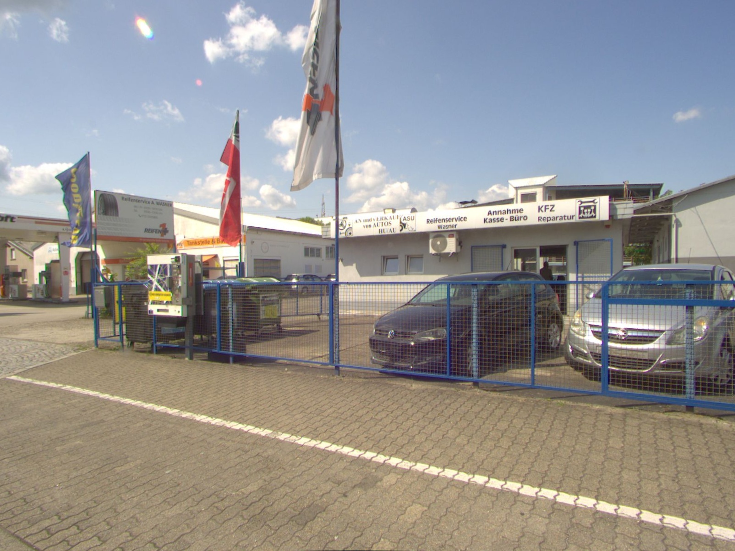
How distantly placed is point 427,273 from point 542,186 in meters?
65.2

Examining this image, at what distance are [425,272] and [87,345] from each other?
10244 millimetres

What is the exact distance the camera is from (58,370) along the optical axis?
6967mm

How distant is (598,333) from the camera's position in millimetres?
4741

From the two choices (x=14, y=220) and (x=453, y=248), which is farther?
(x=14, y=220)

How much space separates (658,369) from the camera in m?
5.08

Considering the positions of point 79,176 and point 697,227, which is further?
point 697,227

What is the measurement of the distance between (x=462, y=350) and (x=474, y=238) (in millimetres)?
9230

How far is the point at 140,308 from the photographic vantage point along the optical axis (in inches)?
343

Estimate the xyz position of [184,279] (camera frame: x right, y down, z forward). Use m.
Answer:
(-3.07, 0.06, 7.47)

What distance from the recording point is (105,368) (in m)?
7.02

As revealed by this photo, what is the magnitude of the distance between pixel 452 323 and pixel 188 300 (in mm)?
4556

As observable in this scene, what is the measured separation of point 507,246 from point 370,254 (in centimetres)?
496

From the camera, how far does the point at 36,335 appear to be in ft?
36.9

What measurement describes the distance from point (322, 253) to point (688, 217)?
25.1 m

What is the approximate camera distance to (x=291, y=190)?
590cm

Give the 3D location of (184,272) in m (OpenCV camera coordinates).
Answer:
(-3.07, -0.04, 7.45)

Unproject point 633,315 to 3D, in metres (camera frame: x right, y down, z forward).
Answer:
(2.63, 0.39, 4.56)

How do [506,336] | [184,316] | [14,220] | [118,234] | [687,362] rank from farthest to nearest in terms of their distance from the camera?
[14,220] > [118,234] > [184,316] > [506,336] > [687,362]

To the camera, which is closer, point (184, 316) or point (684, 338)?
point (684, 338)

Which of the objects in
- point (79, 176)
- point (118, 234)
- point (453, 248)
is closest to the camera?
point (118, 234)

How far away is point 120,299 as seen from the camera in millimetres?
8785

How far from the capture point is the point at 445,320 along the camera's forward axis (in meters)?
5.87
